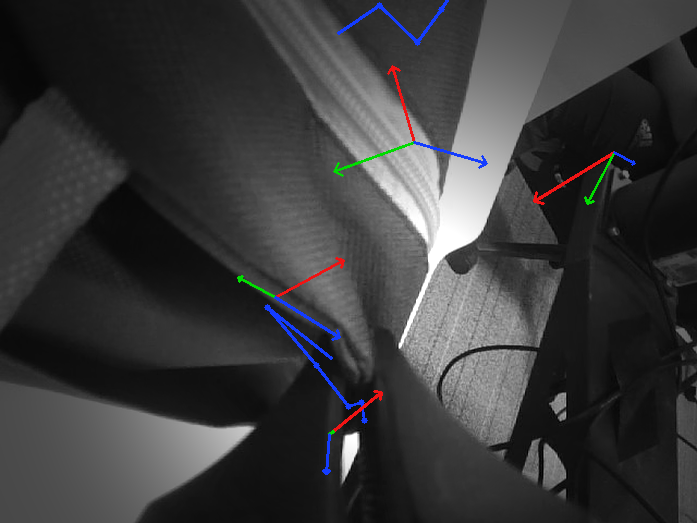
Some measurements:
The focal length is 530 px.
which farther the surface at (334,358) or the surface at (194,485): surface at (334,358)
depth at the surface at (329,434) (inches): 3
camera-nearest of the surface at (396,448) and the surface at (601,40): surface at (396,448)
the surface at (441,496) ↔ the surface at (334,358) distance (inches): 2
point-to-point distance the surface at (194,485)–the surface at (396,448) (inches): 1
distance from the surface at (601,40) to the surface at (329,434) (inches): 26
